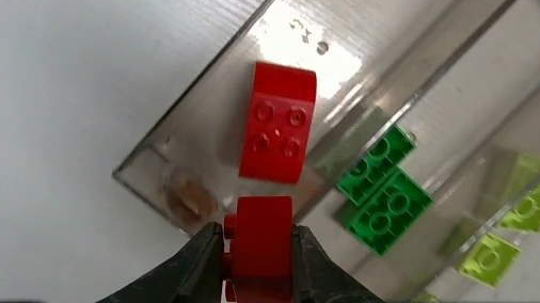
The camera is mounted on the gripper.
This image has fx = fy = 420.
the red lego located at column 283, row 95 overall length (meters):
0.058
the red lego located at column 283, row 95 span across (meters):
0.031
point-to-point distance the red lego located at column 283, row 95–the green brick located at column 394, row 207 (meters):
0.099
